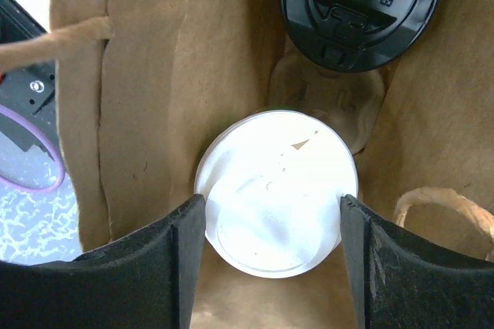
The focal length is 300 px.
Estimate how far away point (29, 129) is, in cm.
35.5
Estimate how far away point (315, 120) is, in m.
0.142
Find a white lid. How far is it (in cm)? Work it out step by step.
Location: (272, 185)
Endpoints: (244, 271), (302, 114)
Size in the image = √((302 - 244)² + (271 - 114)²) = 167 px
True size ≈ 8.7 cm
Distance = focal length · true size / size in the image = 300 · 8.7 / 167 = 15.6 cm
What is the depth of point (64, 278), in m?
0.047
